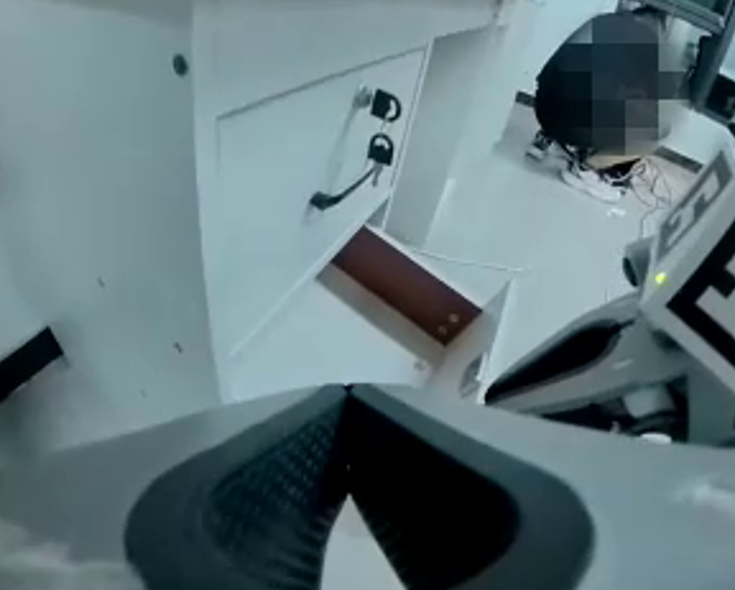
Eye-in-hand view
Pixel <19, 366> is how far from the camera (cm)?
around 57.1 centimeters

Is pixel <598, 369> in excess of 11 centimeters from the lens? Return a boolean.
true

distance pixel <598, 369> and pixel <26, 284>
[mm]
around 738 millimeters

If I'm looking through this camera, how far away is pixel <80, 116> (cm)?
around 15.7 centimeters

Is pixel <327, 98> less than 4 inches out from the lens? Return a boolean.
false

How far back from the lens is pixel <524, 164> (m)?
around 1.708 meters

